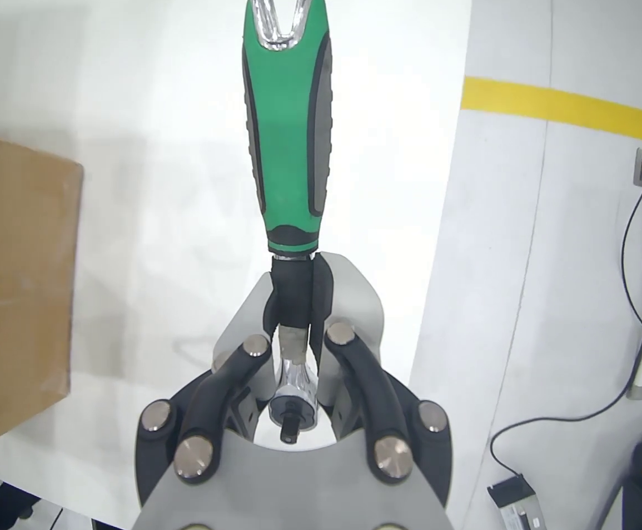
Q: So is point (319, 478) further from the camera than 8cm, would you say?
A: Nope
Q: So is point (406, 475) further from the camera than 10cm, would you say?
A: Nope
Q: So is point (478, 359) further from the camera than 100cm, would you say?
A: Nope
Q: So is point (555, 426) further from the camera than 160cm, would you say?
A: Nope
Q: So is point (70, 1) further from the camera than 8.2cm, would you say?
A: Yep
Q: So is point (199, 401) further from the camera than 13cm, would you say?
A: Nope
